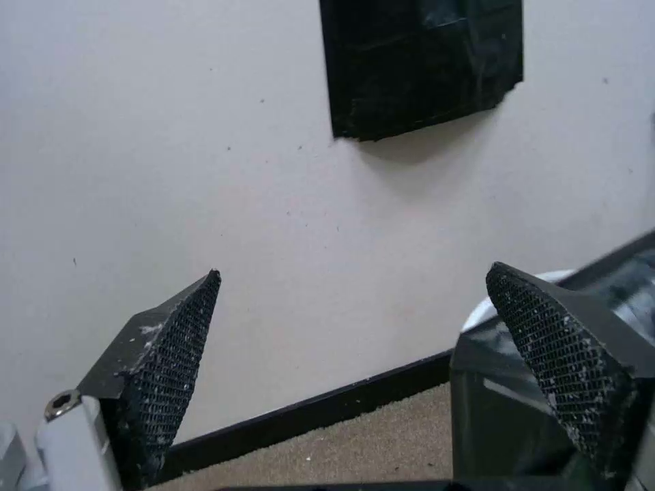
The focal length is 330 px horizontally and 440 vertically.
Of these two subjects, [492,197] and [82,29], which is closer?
[82,29]

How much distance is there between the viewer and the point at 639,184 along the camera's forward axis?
61.1 centimetres

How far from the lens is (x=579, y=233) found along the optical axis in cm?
62.8

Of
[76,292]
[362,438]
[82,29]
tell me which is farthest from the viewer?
[362,438]

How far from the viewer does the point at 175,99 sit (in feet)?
1.537

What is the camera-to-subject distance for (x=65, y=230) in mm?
487

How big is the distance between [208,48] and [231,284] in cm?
26.9

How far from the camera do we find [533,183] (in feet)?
1.933

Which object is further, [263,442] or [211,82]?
[263,442]

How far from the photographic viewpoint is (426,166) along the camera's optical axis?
0.553 metres

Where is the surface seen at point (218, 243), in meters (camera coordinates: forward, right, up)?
(0.532, -0.172, 0.009)

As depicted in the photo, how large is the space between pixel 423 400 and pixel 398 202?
30.2 centimetres

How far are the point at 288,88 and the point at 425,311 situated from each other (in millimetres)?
384

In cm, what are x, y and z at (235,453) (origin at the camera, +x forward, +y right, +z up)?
(63.4, -17.5, -29.2)

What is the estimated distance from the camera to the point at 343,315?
0.604m

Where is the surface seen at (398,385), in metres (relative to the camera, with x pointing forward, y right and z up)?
(0.654, 0.141, -0.199)

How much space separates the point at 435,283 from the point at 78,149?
59.1 centimetres

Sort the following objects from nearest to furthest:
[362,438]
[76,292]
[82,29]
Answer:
1. [82,29]
2. [76,292]
3. [362,438]

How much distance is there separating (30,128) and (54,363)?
279 mm

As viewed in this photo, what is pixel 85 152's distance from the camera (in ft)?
1.530

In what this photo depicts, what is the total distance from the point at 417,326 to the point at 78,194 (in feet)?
1.909

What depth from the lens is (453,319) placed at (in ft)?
2.102

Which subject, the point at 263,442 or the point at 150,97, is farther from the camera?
the point at 263,442
